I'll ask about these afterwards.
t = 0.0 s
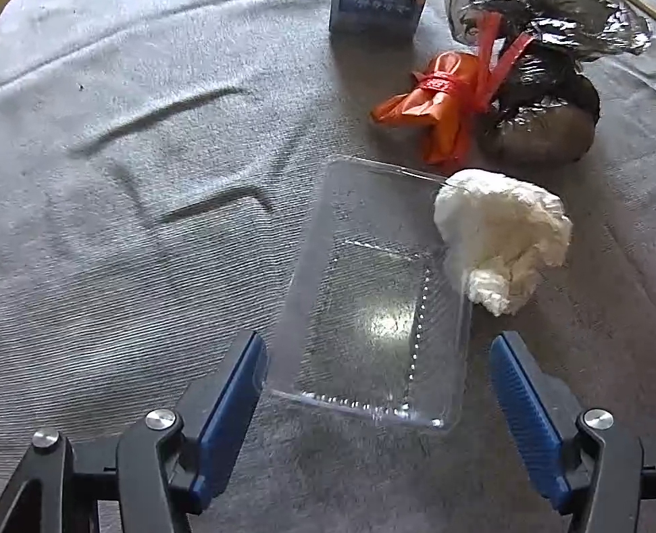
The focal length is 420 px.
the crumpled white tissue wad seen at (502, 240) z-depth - 14.1 cm
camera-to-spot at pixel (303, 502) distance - 13.0 cm
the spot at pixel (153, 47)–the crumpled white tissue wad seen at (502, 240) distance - 24.4 cm
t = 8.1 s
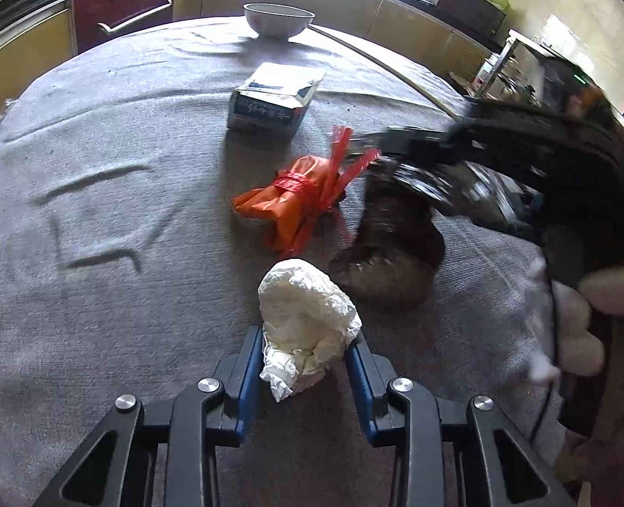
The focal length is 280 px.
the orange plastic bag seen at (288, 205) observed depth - 14.4 cm
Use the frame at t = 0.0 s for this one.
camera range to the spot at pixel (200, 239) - 17.3 cm
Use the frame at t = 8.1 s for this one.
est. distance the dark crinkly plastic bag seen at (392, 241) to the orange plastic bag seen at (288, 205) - 5.8 cm
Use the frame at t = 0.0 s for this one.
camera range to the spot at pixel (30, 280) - 16.4 cm
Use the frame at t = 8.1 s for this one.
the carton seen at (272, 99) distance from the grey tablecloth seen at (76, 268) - 16.9 cm
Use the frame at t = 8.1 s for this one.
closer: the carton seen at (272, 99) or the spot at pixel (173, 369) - The spot at pixel (173, 369)
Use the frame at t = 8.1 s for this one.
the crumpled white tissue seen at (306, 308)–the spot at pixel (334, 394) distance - 5.3 cm
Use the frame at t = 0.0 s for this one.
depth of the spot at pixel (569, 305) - 15.8 cm
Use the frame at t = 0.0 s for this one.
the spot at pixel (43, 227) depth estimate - 17.6 cm
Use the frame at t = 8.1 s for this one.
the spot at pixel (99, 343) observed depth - 10.3 cm
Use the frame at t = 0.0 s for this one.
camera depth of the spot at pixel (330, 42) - 22.7 cm
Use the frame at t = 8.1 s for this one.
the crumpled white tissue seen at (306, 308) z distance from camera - 10.6 cm
